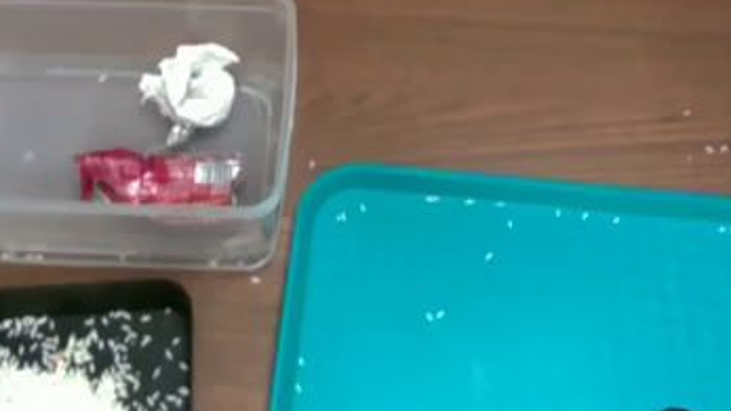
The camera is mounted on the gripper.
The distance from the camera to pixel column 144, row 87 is 542 millimeters.
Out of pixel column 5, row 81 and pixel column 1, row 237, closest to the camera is pixel column 1, row 237.
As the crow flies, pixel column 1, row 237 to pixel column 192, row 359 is 165 millimeters.
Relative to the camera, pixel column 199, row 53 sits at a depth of 526 millimeters.
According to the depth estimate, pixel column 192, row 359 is 476 millimeters from the camera.
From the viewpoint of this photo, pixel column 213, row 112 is 533 millimeters away.
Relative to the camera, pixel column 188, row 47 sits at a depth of 525 millimeters.
